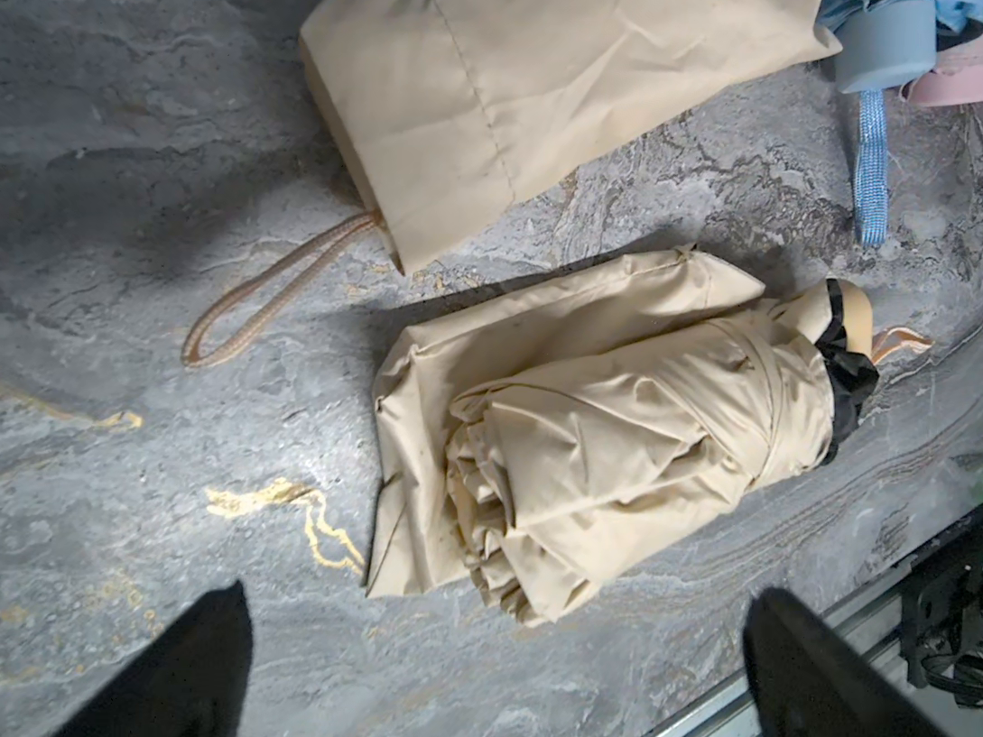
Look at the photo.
The forward offset of the cream sleeve at 566,28 from the gripper's fingertips along the tool axis is 104mm.
In the end effector's frame, the cream sleeve at 566,28's up/down displacement from the approach line is 73mm up.
Right now, the bare cream umbrella at 607,429 is 86mm from the gripper tips.
With respect to the gripper tips, the lateral displacement of the cream sleeve at 566,28 is 17mm right.
